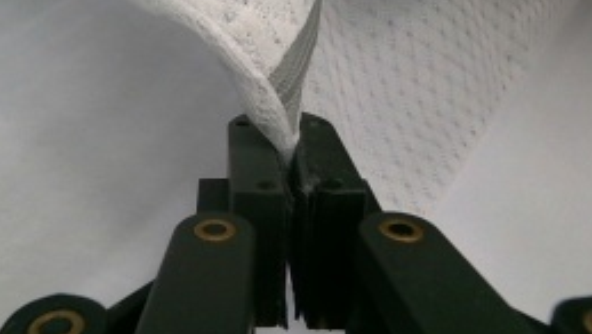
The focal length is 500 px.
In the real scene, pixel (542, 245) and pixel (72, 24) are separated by 16 centimetres, point to point.
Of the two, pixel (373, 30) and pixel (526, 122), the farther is pixel (526, 122).
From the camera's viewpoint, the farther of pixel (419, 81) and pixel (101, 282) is pixel (419, 81).
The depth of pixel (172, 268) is 6 centimetres.
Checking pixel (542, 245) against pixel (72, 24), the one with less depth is pixel (72, 24).
